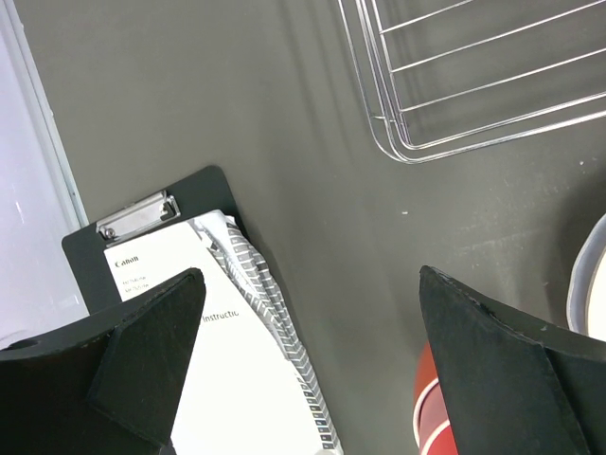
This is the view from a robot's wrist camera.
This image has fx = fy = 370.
The distance from the camera to the surface at (461, 166) is 0.289 metres.
The depth of the surface at (124, 360) is 0.087 metres.
In this image, the depth of the surface at (446, 282) is roughly 0.121 metres.
The surface at (302, 203) is at a depth of 0.327 metres.
